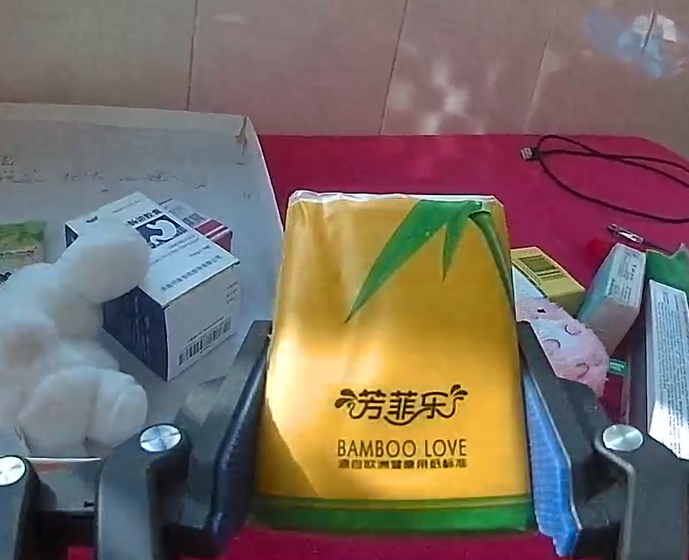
- closer one (the spot at x=560, y=148, the spot at x=425, y=315): The spot at x=425, y=315.
- lens-to-spot at x=114, y=286 distance: 21.6 cm.
- the spot at x=294, y=389 ↔ the spot at x=174, y=98 distance: 41.1 cm.
- true distance the spot at x=565, y=295 to the spot at x=425, y=315: 25.1 cm.
- the spot at x=22, y=32 ↔ the spot at x=560, y=148 distance: 58.3 cm.
- the spot at x=22, y=32 range from camera: 35.3 cm.
- lens-to-spot at x=174, y=98 distance: 44.4 cm.
